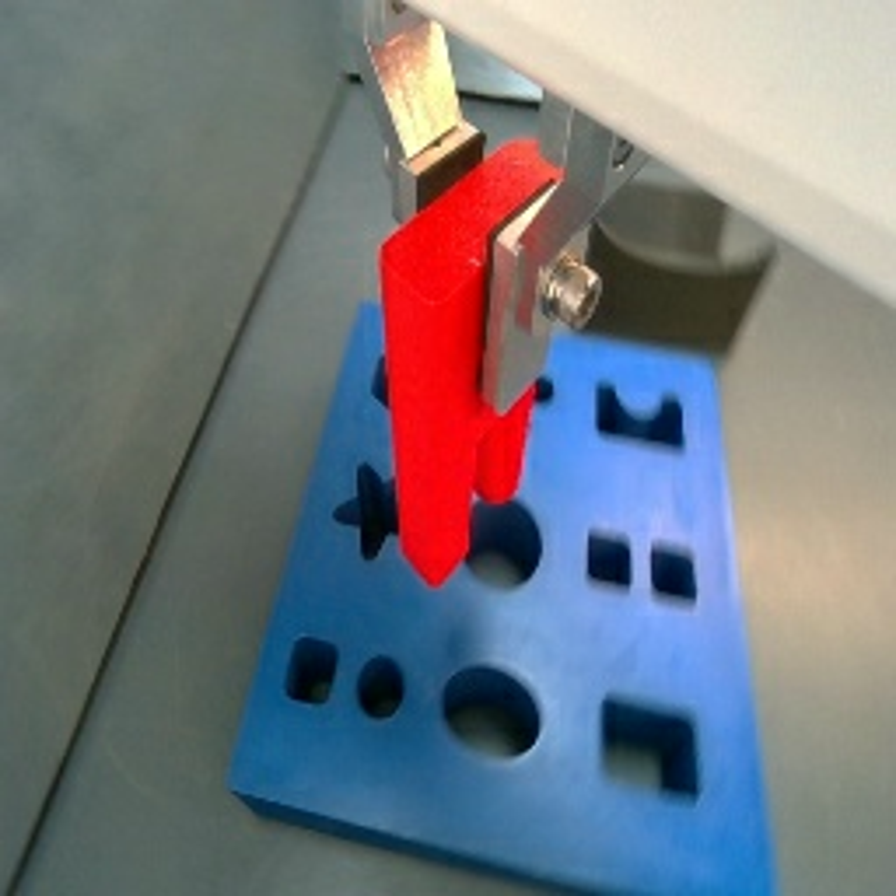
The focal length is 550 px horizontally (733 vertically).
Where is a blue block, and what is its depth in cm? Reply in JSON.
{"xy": [586, 719], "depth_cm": 24.7}
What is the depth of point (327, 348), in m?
0.41
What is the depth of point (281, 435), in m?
0.38
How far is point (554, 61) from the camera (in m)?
0.07
